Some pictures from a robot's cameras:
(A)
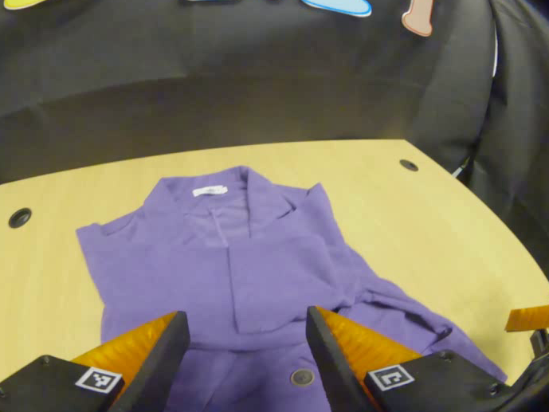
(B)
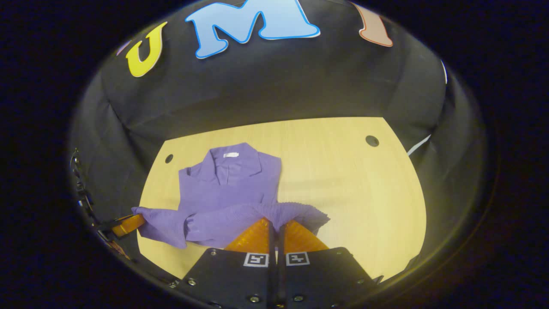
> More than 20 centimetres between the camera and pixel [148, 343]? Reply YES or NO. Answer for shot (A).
NO
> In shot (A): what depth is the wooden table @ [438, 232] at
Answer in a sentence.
Looking through the camera, the wooden table @ [438, 232] is about 39.2 centimetres away.
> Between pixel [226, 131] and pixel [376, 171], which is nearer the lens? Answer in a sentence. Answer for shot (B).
Measured from the camera, the closer of pixel [376, 171] and pixel [226, 131] is pixel [376, 171].
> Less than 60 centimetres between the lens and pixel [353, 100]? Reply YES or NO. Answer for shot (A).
YES
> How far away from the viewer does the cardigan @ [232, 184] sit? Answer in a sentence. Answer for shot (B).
The depth at the cardigan @ [232, 184] is 39.6 centimetres.
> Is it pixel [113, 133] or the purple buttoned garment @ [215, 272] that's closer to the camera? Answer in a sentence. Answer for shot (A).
Depth-wise, of pixel [113, 133] and the purple buttoned garment @ [215, 272], the nearer is the purple buttoned garment @ [215, 272].
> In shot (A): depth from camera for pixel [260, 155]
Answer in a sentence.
From the lens, pixel [260, 155] is about 54.4 centimetres away.
